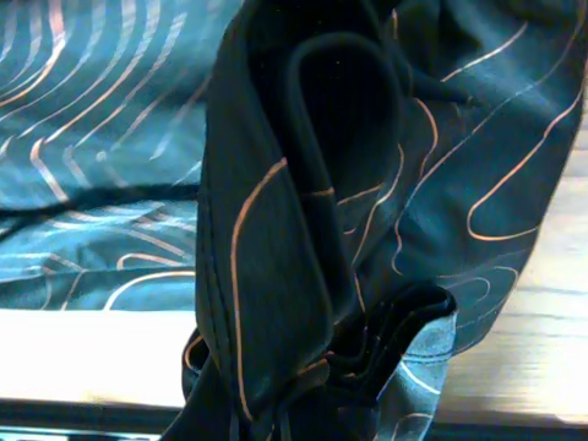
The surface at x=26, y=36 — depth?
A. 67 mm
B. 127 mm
B
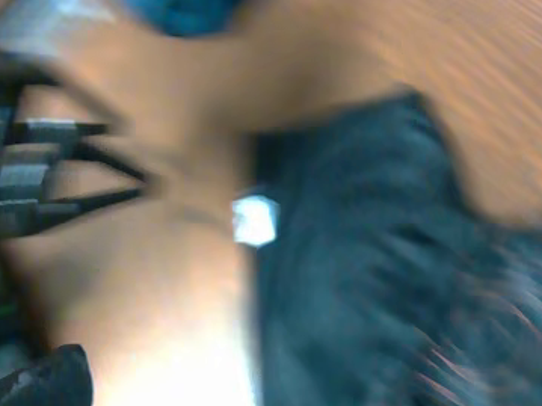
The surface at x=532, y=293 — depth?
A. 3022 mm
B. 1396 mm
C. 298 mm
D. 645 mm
C
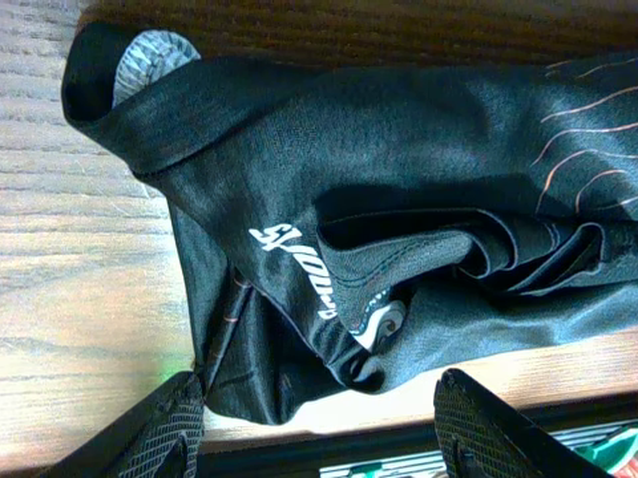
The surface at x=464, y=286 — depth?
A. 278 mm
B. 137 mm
B
